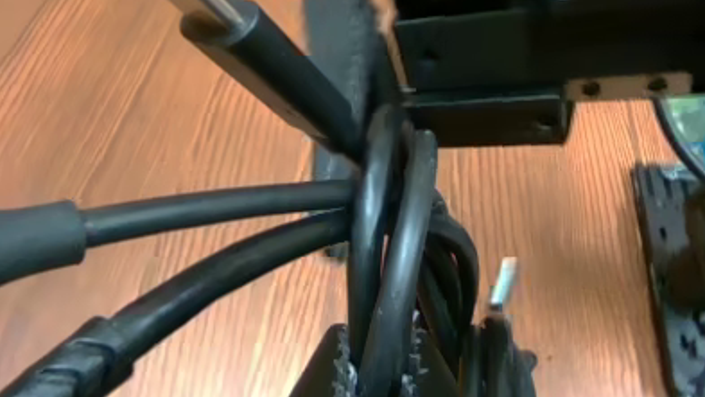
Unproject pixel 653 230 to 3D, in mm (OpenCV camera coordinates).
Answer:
(309, 33, 582)

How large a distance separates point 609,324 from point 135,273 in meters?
0.452

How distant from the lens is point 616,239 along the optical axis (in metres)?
0.602

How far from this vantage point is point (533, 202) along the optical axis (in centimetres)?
62.4

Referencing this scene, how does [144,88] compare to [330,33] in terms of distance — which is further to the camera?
[144,88]

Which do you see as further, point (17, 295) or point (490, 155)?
point (490, 155)

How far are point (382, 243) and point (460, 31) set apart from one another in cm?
10.6

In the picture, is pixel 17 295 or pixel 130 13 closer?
pixel 17 295

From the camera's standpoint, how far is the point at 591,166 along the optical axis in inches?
25.67

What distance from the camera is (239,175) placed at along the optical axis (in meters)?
0.630

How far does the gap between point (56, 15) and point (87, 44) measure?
0.073 metres

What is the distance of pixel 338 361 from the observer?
82 mm

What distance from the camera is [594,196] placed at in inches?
24.79

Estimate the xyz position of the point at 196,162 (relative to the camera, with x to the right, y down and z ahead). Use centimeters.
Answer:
(-16.6, -4.0, 63.7)

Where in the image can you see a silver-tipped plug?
(198, 0)

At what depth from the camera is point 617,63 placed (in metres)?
0.168

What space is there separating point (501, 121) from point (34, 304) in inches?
19.94

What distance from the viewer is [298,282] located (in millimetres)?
568
